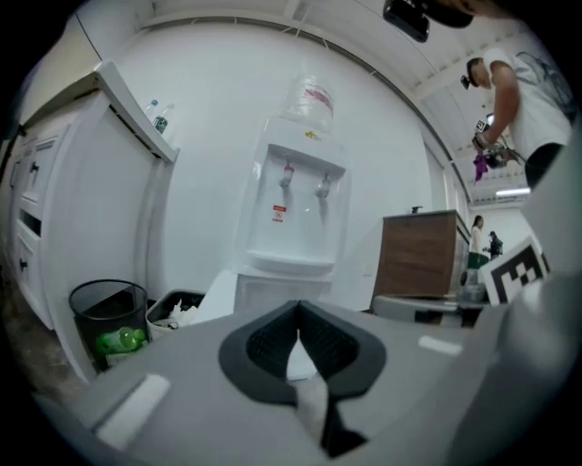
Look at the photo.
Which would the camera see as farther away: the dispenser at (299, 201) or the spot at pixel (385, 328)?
the dispenser at (299, 201)
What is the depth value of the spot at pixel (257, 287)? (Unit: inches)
12.2 in
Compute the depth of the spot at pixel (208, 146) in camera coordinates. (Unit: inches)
19.9 in
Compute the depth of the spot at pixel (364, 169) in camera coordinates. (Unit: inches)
31.3 in
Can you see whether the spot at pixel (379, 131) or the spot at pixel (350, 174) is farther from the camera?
the spot at pixel (379, 131)
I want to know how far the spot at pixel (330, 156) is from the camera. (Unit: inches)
14.5 in
